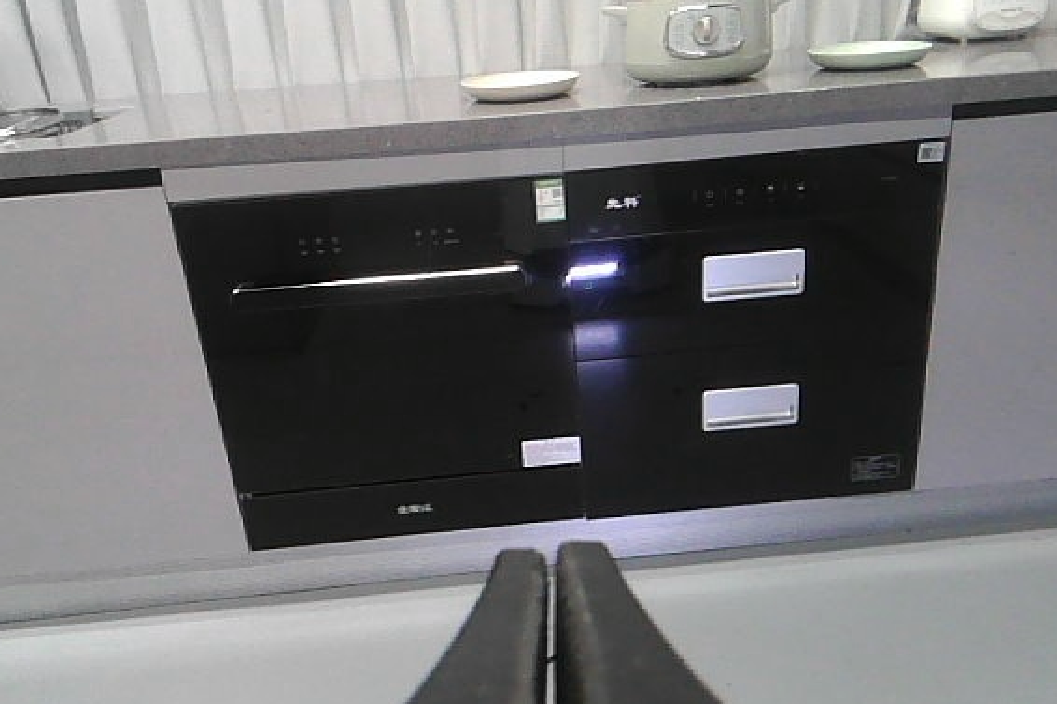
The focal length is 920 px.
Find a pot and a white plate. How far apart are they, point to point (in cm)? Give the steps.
Pot: at (686, 40), depth ≈ 141.0 cm
White plate: at (544, 83), depth ≈ 143.2 cm
Difference across the image ≈ 22.4 cm
Depth difference = 143.2 - 141.0 = 2.2 cm
Straight-line distance = sqrt(difference across the image^2 + depth difference^2) = sqrt(22.4^2 + 2.2^2) = 22.5 cm
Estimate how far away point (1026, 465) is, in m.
1.65
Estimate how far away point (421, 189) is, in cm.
137.7
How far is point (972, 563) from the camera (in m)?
1.60
